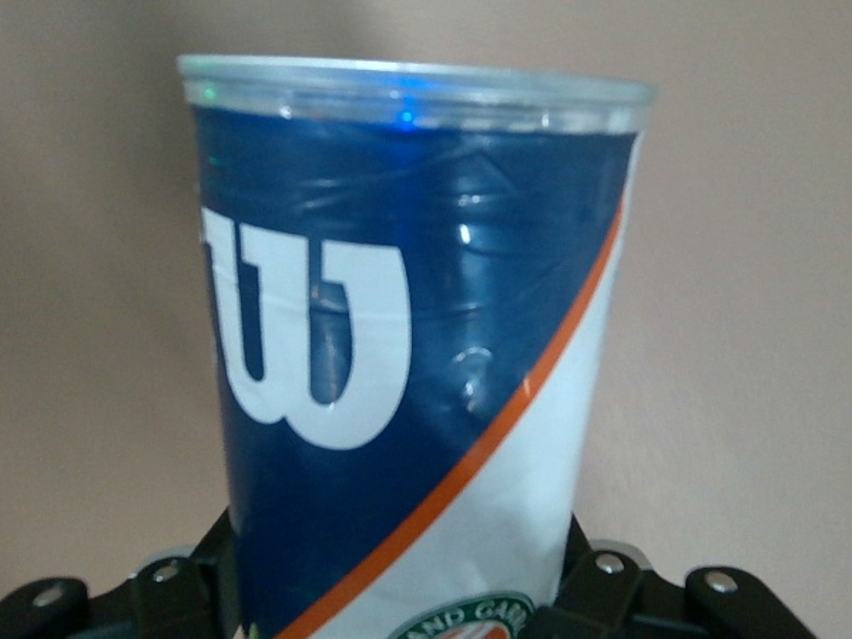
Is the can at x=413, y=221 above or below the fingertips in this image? Above.
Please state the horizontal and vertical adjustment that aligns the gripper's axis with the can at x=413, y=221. 0.6 cm to the right, 8.0 cm up.
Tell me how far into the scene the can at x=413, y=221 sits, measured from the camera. 9.1 cm.
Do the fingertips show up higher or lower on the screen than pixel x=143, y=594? Higher.
